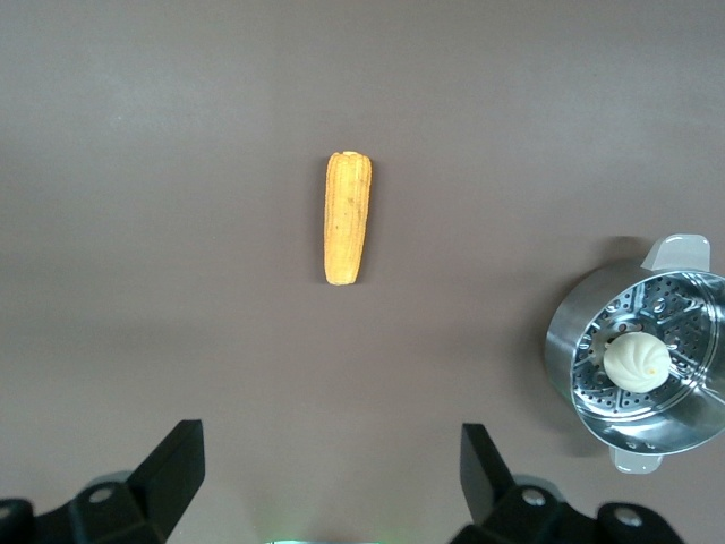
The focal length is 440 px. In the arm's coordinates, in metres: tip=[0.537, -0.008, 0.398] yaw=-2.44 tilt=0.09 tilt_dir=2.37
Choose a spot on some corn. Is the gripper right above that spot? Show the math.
Corn: pixel (348, 167)
Going straight down, the gripper lands at: (349, 260)
Error right in the image ≈ 0.000 m
Error up in the image ≈ 0.107 m
Image right, in the arm's axes = (cos(yaw), sin(yaw)) = (cos(-2.44), sin(-2.44)) = (-0.764, -0.645)
Image up, in the arm's axes = (-sin(yaw), cos(yaw)) = (0.645, -0.764)
Move = error right × image right + error up × image up = 0.000 × (-0.764, -0.645) + 0.107 × (0.645, -0.764) = (0.069, -0.082) m
Target = tip + move = (0.537, -0.008) + (0.069, -0.082) = (0.606, -0.090) m
Length of the move = √(0.069² + (-0.082)²) = 0.107 m
Lined up (within 0.02 m)? 0.107 ≥ 0.02, so no
